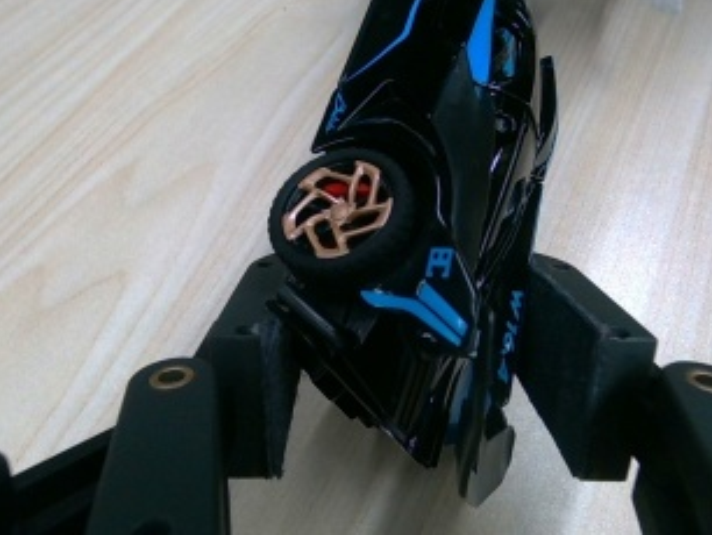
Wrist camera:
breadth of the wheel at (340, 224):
2.0 centimeters
